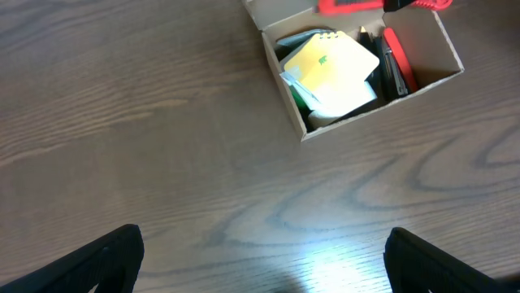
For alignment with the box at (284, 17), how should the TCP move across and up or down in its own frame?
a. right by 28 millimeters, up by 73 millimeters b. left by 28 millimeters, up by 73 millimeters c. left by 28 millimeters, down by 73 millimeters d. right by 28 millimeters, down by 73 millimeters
a. right by 28 millimeters, up by 73 millimeters
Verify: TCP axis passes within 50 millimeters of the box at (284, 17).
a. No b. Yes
a. No
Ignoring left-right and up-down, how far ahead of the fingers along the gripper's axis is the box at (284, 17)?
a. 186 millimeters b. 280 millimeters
b. 280 millimeters
